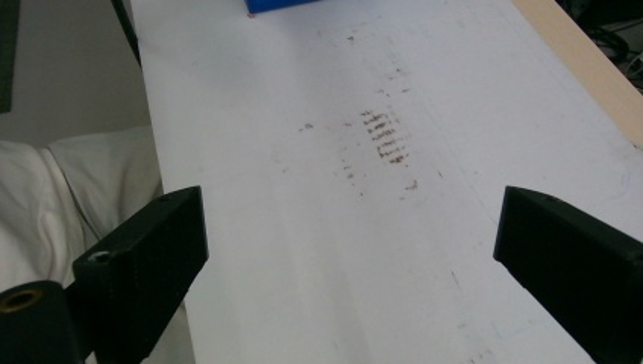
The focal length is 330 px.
depth offset point (149, 18) relative to point (294, 196): 9 centimetres
range delta point (232, 217) minus point (187, 270): 24 centimetres
point (220, 320) range from camera: 28 centimetres
depth reading for point (302, 217): 32 centimetres
camera depth of point (269, 235): 32 centimetres
est. distance point (302, 217) to point (149, 18): 34 centimetres
